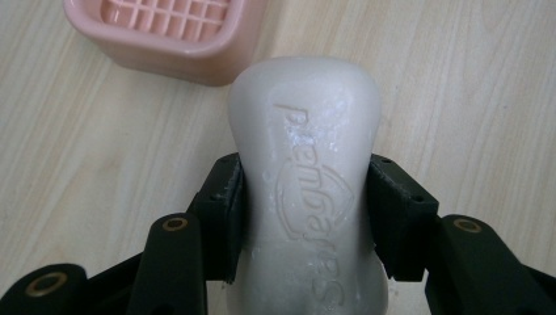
<question>nearer the camera? the spot at pixel 454,58 or the spot at pixel 361,264</question>
<answer>The spot at pixel 361,264, I think.</answer>
<question>Report the depth value at the spot at pixel 21,61. (in centimetres)</question>
<answer>Approximately 16.1cm.</answer>
<question>need distance the spot at pixel 109,246 to the spot at pixel 188,159
(in centimetres)</question>
<answer>Roughly 6.2cm.</answer>
<question>What is the distance between the camera and the spot at pixel 96,38? (in centimetres)</question>
<answer>Roughly 13.1cm.</answer>
<question>the camera and the spot at pixel 135,202 more than 6cm apart? Write 1 for yes and 0 for no.</question>
<answer>1</answer>
<question>At what distance from the camera does the spot at pixel 109,246 appear? (in centimetres)</question>
<answer>About 15.0cm from the camera.</answer>
<question>What's the distance from my viewpoint to the spot at pixel 188,159? (in centimetres)</question>
<answer>Somewhere near 15.3cm.</answer>
